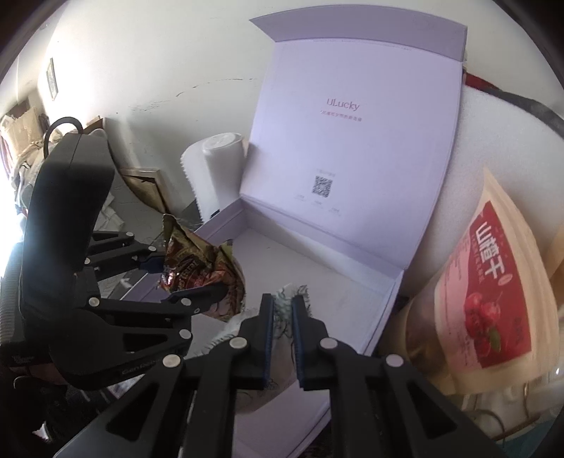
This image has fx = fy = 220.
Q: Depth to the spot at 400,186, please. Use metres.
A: 0.172m
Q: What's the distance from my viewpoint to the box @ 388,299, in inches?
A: 7.3in
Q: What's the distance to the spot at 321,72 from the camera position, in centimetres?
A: 17.7cm
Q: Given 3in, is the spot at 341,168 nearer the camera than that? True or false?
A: false
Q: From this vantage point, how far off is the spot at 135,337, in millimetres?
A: 86mm
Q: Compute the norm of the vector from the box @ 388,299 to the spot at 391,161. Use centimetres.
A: 13.1cm
